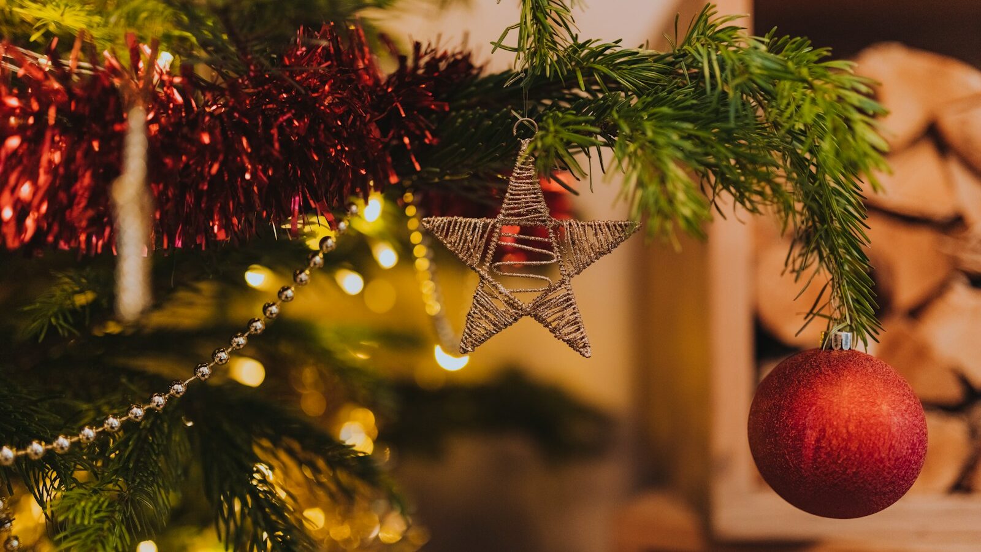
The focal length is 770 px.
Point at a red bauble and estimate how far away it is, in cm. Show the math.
Pixel: (837, 433)
Edges: (756, 396), (919, 470)
Span in pixels = √((919 - 756)² + (470 - 396)²) = 179 px
Actual span ≈ 5.8 cm
Depth = focal length · actual span / span in pixels = 770 · 5.8 / 179 = 24.9 cm
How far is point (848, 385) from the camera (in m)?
0.246
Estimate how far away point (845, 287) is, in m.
0.256
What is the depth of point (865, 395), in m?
0.244
